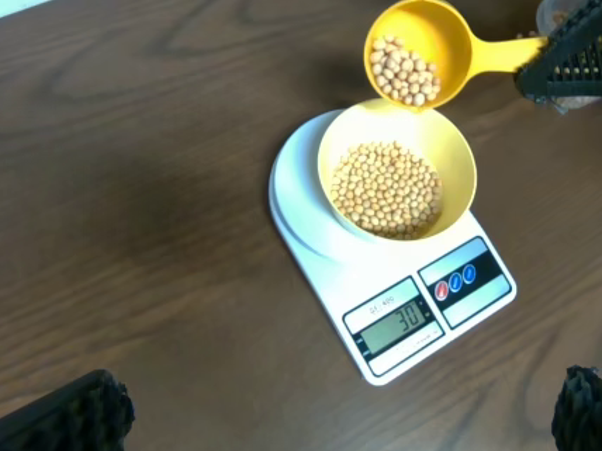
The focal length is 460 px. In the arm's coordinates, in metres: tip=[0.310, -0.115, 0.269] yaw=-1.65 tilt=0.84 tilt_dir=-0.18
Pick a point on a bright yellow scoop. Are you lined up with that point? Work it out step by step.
Bright yellow scoop: at (422, 20)
Where the gripper would land if lowered vertically: (303, 415)
Gap right in the image ≈ 0.054 m
Gap up in the image ≈ 0.213 m
Image right, in the arm's axes = (cos(yaw), sin(yaw)) = (cos(-1.65), sin(-1.65)) = (-0.079, -0.997)
Image up, in the arm's axes = (-sin(yaw), cos(yaw)) = (0.997, -0.079)
Move = gap right × image right + gap up × image up = 0.054 × (-0.079, -0.997) + 0.213 × (0.997, -0.079) = (0.208, -0.071) m
Goal = tip + move = (0.310, -0.115) + (0.208, -0.071) = (0.518, -0.186) m
Length of the move = √(0.208² + (-0.071)²) = 0.220 m
Lined up (within 0.02 m)? 0.220 ≥ 0.02, so no
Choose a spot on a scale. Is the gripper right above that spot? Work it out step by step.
Scale: at (407, 292)
Where the gripper would land if lowered vertically: (303, 415)
Gap right in the image ≈ 0.079 m
Gap up in the image ≈ 0.094 m
Image right, in the arm's axes = (cos(yaw), sin(yaw)) = (cos(-1.65), sin(-1.65)) = (-0.079, -0.997)
Image up, in the arm's axes = (-sin(yaw), cos(yaw)) = (0.997, -0.079)
Move = gap right × image right + gap up × image up = 0.079 × (-0.079, -0.997) + 0.094 × (0.997, -0.079) = (0.087, -0.086) m
Goal = tip + move = (0.310, -0.115) + (0.087, -0.086) = (0.397, -0.201) m
Length of the move = √(0.087² + (-0.086)²) = 0.122 m
Lined up (within 0.02 m)? 0.122 ≥ 0.02, so no
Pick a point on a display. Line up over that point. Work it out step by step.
Display: at (394, 325)
Where the gripper would land if lowered vertically: (303, 415)
Gap right in the image ≈ 0.068 m
Gap up in the image ≈ 0.068 m
Image right, in the arm's axes = (cos(yaw), sin(yaw)) = (cos(-1.65), sin(-1.65)) = (-0.079, -0.997)
Image up, in the arm's axes = (-sin(yaw), cos(yaw)) = (0.997, -0.079)
Move = gap right × image right + gap up × image up = 0.068 × (-0.079, -0.997) + 0.068 × (0.997, -0.079) = (0.062, -0.073) m
Goal = tip + move = (0.310, -0.115) + (0.062, -0.073) = (0.372, -0.188) m
Length of the move = √(0.062² + (-0.073)²) = 0.096 m
Lined up before the move (within 0.02 m)? 0.096 ≥ 0.02, so no
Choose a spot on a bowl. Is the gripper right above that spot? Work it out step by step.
Bowl: at (373, 121)
Where the gripper would land if lowered vertically: (303, 415)
Gap right in the image ≈ 0.046 m
Gap up in the image ≈ 0.227 m
Image right, in the arm's axes = (cos(yaw), sin(yaw)) = (cos(-1.65), sin(-1.65)) = (-0.079, -0.997)
Image up, in the arm's axes = (-sin(yaw), cos(yaw)) = (0.997, -0.079)
Move = gap right × image right + gap up × image up = 0.046 × (-0.079, -0.997) + 0.227 × (0.997, -0.079) = (0.223, -0.064) m
Goal = tip + move = (0.310, -0.115) + (0.223, -0.064) = (0.533, -0.179) m
Length of the move = √(0.223² + (-0.064)²) = 0.232 m
Lined up (within 0.02 m)? 0.232 ≥ 0.02, so no
